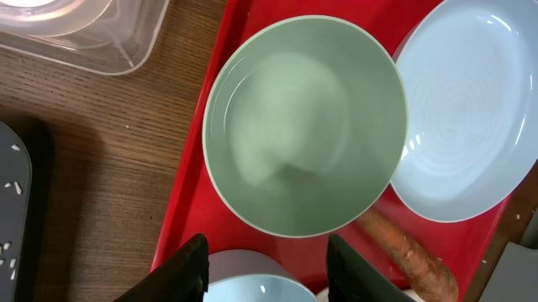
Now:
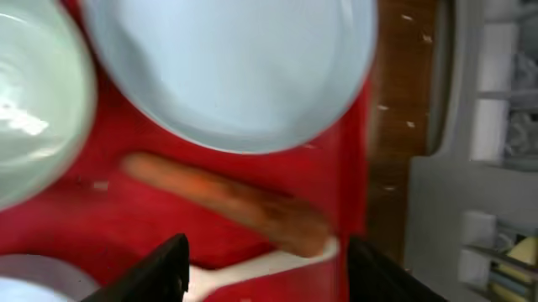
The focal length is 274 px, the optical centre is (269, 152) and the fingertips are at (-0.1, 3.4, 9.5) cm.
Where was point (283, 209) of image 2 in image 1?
[436, 266]
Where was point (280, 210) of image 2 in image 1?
[434, 267]
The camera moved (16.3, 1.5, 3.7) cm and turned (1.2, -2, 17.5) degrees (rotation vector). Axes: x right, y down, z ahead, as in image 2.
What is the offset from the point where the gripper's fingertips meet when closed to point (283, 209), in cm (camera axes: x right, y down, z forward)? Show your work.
Same point in image 1: (436, 266)
Lens distortion: small
Corrected for the turn = (436, 266) rotated by (-1.2, 2, -17.5) degrees = (479, 217)
Shift in x = 479 - 283 = 196 px
Pixels from centre = 479 - 269 = 210 px
Depth = (focal length * move right - pixels from centre * move ahead) / shift = (274 * 16.3 - 210 * 3.7) / 196 = (4466.2 - 777) / 196 = 3689.2 / 196 = 18.8 cm
Right of the camera = (x - centre x) * depth / focal length = (283 - 269) * 18.8 / 274 = 1.0 cm
Down from the camera = (y - centre y) * depth / focal length = (209 - 152) * 18.8 / 274 = 3.9 cm
From the fingertips = (right, down, depth) - fingertips = (1.0, 3.9, 18.8) - (-0.1, 3.4, 9.5) = (1.1, 0.5, 9.3) cm
Between the fingers? no
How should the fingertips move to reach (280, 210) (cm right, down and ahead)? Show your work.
Same point in image 1: (434, 267)
Lens distortion: small
Corrected for the turn = (434, 267) rotated by (-1.2, 2, -17.5) degrees = (477, 218)
Shift in x = 477 - 280 = 197 px
Pixels from centre = 477 - 269 = 208 px
Depth = (focal length * move right - pixels from centre * move ahead) / shift = (274 * 16.3 - 208 * 3.7) / 197 = (4466.2 - 769.6) / 197 = 3696.6 / 197 = 18.8 cm
Right of the camera = (x - centre x) * depth / focal length = (280 - 269) * 18.8 / 274 = 0.8 cm
Down from the camera = (y - centre y) * depth / focal length = (210 - 152) * 18.8 / 274 = 4.0 cm
From the fingertips = (right, down, depth) - fingertips = (0.8, 4.0, 18.8) - (-0.1, 3.4, 9.5) = (0.9, 0.6, 9.3) cm
Between the fingers? no
